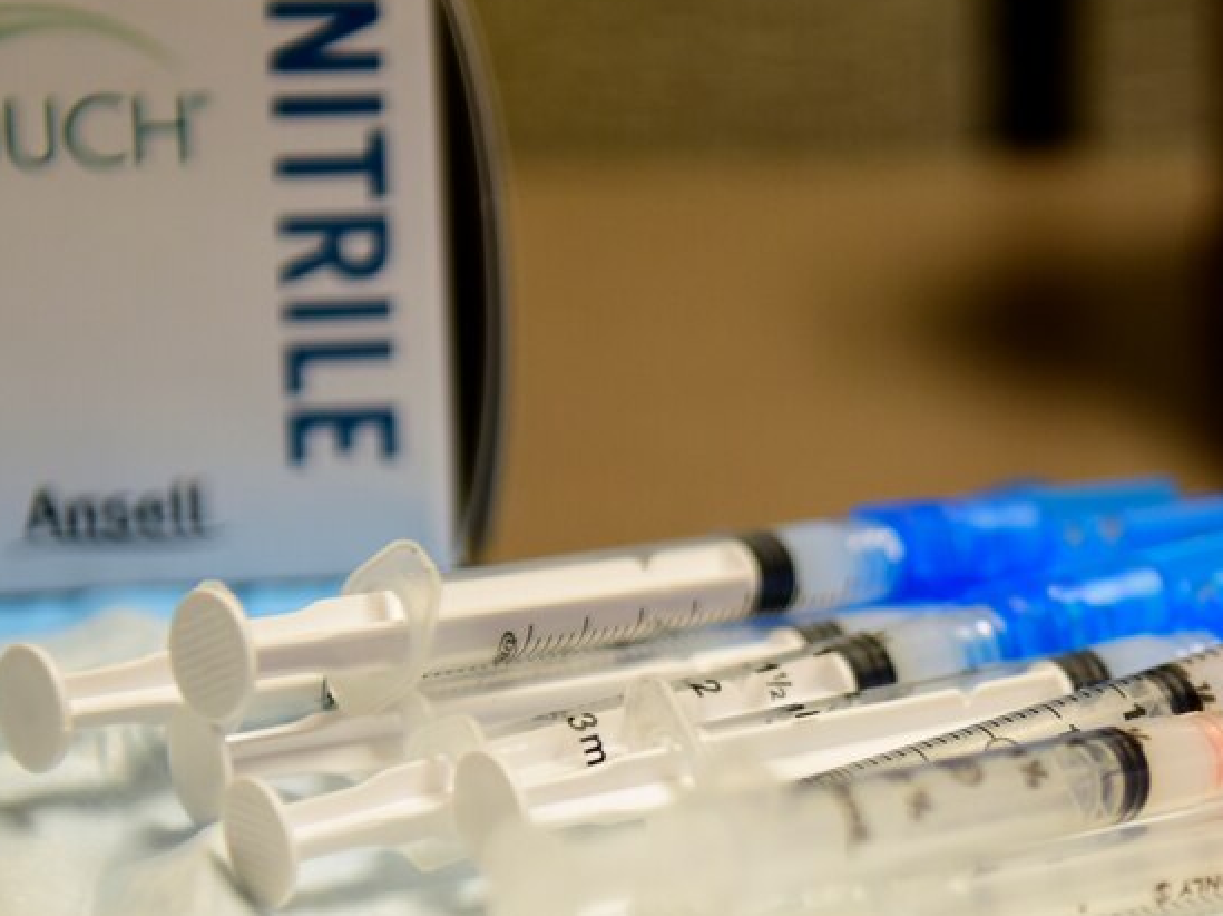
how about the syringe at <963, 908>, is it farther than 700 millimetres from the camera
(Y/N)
N.
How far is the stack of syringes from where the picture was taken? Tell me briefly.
It's 366 millimetres away.
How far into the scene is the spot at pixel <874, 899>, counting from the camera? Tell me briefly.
Looks like 359 millimetres.
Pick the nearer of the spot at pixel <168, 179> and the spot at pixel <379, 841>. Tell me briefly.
The closer one is the spot at pixel <379, 841>.
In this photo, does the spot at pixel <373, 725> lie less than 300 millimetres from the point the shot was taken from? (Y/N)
N.
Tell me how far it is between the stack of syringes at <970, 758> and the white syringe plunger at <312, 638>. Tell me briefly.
approx 69 millimetres
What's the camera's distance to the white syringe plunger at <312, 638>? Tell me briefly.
Its depth is about 382 millimetres.
